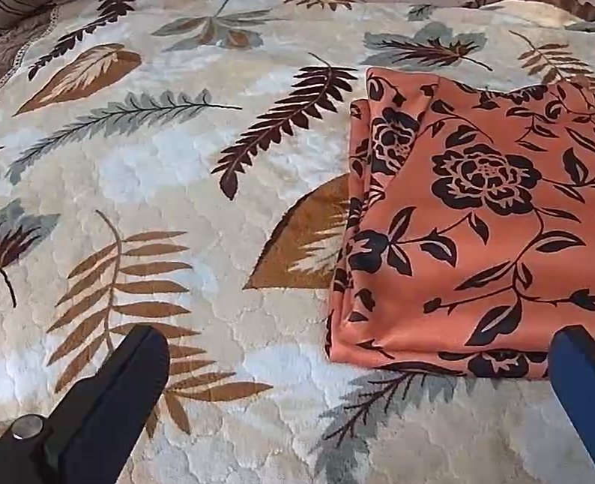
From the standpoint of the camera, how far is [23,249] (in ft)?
1.076

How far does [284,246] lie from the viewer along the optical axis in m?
0.325

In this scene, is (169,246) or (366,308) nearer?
(366,308)

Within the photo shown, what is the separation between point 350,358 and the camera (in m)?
0.249

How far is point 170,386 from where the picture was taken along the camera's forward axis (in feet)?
0.840

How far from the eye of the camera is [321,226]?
0.335 m

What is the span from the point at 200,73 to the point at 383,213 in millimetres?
308

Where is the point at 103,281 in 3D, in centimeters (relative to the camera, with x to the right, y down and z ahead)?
(-13.8, 3.0, 30.7)

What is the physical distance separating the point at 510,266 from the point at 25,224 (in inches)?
14.53

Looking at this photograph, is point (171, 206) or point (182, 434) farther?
point (171, 206)

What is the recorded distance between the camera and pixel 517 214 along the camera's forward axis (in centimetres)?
26.6

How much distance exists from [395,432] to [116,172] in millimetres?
307

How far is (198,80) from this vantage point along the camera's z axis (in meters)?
0.469

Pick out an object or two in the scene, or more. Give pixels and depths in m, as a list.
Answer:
- leaf-patterned bedspread (95,207): 0.356 m
- orange flowered cloth (507,223): 0.262 m

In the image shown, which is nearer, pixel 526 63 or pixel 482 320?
pixel 482 320

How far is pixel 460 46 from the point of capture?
1.654 feet

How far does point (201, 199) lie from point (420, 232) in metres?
0.178

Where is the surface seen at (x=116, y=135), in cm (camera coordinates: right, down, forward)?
(-18.0, -9.9, 41.9)
